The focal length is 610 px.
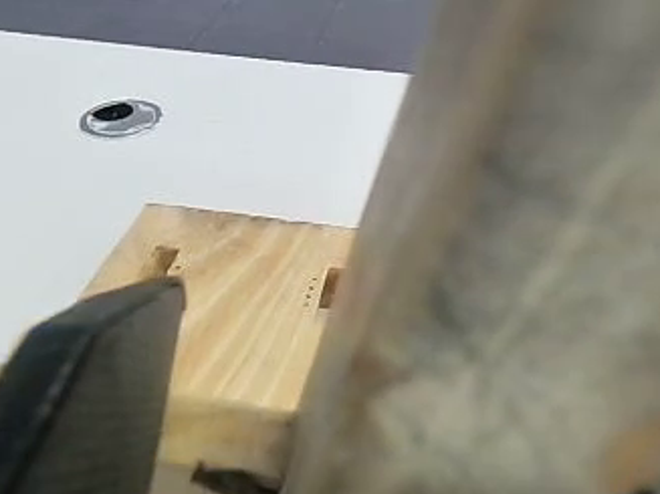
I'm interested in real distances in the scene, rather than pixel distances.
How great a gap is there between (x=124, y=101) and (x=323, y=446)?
1.246 ft

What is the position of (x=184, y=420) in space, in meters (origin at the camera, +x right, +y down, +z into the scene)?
(-0.021, 0.026, 0.093)

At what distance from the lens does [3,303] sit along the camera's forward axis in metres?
0.279

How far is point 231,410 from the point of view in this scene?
0.095m

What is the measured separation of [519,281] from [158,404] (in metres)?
0.059

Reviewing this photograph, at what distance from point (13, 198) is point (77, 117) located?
7.8cm

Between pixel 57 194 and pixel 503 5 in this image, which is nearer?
pixel 503 5

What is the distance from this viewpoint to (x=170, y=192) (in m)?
0.333

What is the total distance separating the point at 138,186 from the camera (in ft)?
1.104

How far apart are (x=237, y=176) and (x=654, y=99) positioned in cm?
31.8

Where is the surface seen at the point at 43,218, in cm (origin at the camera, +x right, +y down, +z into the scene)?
(-14.7, -1.5, 31.9)

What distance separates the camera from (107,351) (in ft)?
0.239

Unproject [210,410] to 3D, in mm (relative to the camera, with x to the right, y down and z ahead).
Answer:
(-18, 25, 95)

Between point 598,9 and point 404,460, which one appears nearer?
point 598,9

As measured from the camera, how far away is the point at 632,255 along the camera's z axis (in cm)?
4.0

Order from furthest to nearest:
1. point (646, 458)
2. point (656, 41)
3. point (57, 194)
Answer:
point (57, 194) > point (646, 458) > point (656, 41)

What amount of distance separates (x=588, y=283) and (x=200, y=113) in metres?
0.370

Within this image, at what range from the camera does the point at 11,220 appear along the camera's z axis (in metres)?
0.318

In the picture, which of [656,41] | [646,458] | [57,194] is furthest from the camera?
[57,194]

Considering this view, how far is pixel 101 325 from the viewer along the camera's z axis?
74 millimetres

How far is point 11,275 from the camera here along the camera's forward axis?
11.46 inches

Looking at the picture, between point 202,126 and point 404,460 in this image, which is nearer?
point 404,460
